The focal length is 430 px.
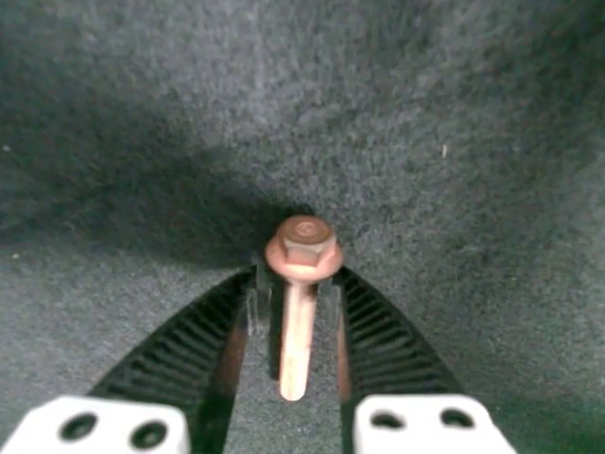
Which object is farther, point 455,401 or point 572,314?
point 572,314

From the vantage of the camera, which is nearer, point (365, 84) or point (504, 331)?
point (365, 84)

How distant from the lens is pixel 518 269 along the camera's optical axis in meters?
0.13

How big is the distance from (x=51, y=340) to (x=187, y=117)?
0.310 ft

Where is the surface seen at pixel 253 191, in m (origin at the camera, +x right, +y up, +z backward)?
(-0.011, 0.008, -0.113)

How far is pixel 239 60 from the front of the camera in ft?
0.31

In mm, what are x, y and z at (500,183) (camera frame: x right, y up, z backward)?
(53, 10, -111)

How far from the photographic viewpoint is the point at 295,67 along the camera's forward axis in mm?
96

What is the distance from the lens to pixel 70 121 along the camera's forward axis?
103mm

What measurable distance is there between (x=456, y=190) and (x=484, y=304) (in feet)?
0.14

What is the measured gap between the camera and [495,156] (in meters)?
0.11

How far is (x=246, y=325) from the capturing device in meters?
0.12

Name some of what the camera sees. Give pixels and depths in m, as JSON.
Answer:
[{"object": "copper bolt", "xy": [298, 312], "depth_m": 0.120}]

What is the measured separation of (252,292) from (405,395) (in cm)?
5.3

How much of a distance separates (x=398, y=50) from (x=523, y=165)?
4.4cm

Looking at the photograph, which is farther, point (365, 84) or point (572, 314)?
point (572, 314)

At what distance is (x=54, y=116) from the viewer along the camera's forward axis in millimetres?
103

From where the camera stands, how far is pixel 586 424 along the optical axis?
0.17m
